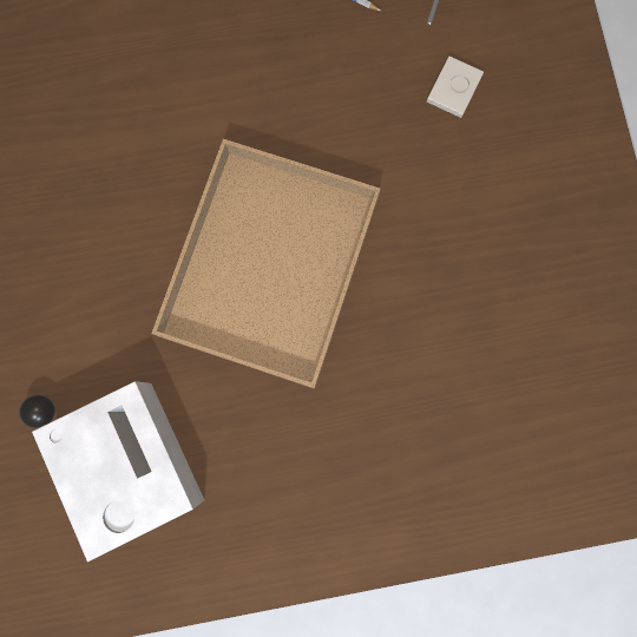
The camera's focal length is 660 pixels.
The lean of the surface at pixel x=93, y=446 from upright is 90°.
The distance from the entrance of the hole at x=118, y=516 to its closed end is 0.007 metres.
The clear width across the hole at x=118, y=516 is 0.035 metres.
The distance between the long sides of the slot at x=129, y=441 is 0.018 metres.
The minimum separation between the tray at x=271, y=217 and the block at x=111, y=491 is 0.057 metres.
